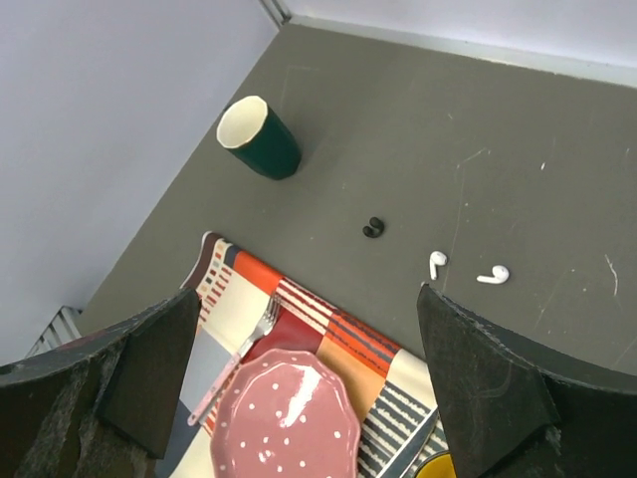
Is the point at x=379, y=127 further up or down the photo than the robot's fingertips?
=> up
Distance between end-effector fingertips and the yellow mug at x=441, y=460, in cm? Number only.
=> 24
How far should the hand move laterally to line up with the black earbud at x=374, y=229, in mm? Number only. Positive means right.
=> 77
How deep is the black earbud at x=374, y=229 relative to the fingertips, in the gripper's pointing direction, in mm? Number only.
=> 255
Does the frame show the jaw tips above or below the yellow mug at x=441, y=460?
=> above
